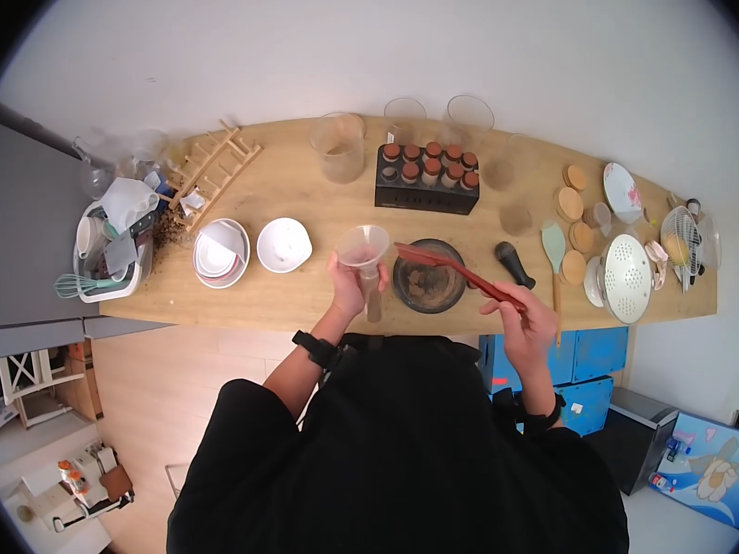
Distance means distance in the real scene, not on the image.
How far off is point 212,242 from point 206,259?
38mm

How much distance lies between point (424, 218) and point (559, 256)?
1.177 feet

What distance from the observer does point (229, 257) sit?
536 mm

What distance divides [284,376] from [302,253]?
11.21 inches

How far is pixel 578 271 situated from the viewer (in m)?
0.592

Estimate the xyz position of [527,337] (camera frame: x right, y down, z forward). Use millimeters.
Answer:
(160, 60, 250)

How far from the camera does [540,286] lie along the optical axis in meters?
0.597

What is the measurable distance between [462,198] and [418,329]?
0.941 feet

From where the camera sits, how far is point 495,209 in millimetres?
606

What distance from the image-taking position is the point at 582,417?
1211mm

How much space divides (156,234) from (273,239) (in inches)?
15.48

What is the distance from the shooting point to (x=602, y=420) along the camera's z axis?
3.979ft

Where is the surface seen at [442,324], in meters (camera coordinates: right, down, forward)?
(0.148, 0.096, 0.561)

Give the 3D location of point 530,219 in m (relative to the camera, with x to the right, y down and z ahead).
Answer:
(0.389, -0.145, 0.600)

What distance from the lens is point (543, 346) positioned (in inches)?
9.50

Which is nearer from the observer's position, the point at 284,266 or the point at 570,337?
the point at 284,266

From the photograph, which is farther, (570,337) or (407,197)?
(570,337)

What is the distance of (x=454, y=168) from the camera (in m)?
0.477

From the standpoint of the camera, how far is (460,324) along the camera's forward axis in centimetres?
55.7

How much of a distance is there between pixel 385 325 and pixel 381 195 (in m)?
0.270
